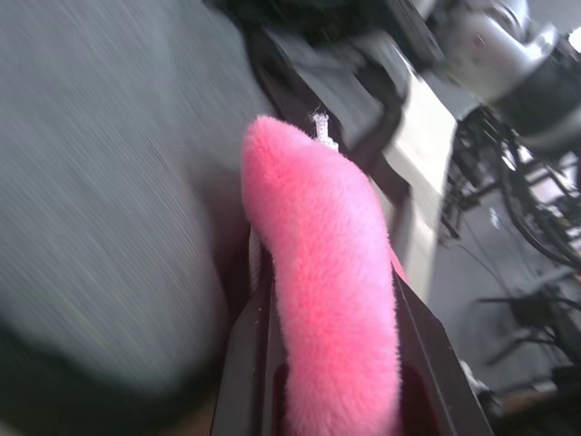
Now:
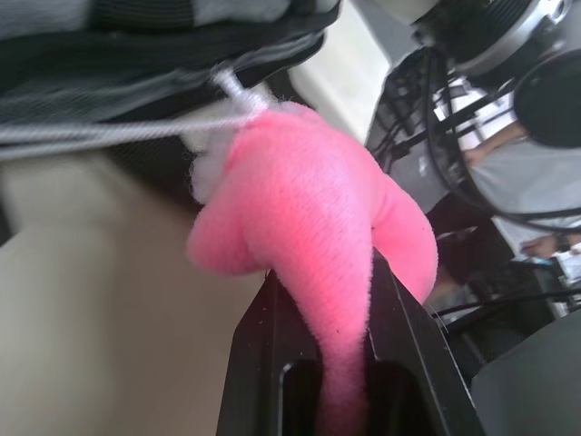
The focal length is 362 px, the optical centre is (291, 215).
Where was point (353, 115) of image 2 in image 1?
[429, 175]
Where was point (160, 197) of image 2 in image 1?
hidden
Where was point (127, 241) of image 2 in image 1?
hidden
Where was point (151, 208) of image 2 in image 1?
hidden
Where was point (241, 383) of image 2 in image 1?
on the gripper
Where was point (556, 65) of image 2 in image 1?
out of view
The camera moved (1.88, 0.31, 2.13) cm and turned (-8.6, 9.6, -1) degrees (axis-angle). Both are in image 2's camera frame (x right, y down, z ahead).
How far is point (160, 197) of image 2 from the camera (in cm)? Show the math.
Match in image 1: hidden, so can't triangulate
Depth by eye ≈ 12.7 cm
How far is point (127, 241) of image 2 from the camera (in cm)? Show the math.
Match in image 1: hidden, so can't triangulate
Depth by eye ≈ 11.2 cm
